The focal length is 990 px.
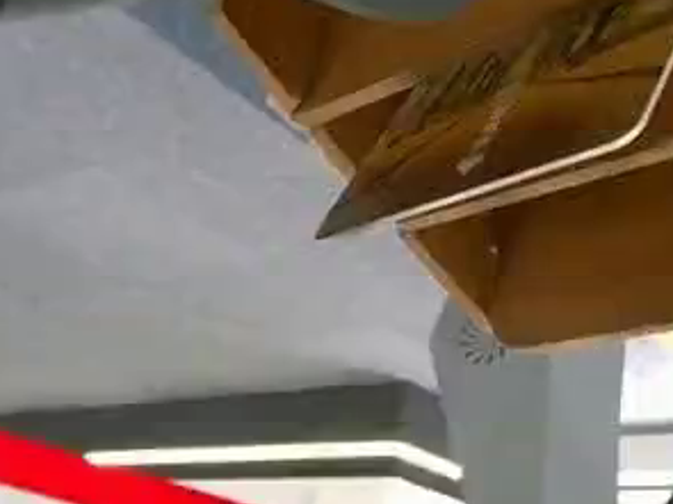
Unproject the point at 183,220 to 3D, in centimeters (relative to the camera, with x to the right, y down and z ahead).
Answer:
(-36.1, -7.2, 254.8)

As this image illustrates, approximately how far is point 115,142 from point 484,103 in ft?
7.154

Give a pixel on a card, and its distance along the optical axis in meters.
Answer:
(516, 101), 0.133 meters

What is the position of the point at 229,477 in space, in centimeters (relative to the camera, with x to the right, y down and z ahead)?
(-40.4, 88.4, 389.5)

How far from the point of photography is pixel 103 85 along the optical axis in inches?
80.48

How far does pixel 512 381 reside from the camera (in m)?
1.227

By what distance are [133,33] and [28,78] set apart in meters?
0.322

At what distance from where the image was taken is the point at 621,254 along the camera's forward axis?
0.587 feet

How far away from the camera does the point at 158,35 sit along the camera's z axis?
6.090 feet

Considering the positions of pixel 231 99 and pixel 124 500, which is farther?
pixel 231 99

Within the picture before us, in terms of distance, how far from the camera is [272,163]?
7.240 feet

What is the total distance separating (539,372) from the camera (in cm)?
120.4

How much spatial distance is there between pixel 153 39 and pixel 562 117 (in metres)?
1.817

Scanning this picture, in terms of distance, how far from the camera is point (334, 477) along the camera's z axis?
3725mm

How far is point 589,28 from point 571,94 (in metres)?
0.016

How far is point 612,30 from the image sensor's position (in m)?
0.129

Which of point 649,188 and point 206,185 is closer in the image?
point 649,188

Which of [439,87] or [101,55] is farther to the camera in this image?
[101,55]
